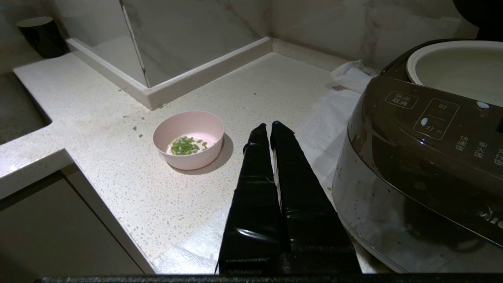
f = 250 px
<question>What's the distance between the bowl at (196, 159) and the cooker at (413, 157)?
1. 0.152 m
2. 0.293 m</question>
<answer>2. 0.293 m</answer>
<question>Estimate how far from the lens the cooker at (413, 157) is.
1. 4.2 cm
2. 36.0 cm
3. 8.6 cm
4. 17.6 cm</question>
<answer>4. 17.6 cm</answer>
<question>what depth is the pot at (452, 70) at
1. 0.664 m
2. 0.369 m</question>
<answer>2. 0.369 m</answer>
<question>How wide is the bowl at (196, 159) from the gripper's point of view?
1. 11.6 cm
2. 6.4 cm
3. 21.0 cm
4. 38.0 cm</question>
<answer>1. 11.6 cm</answer>
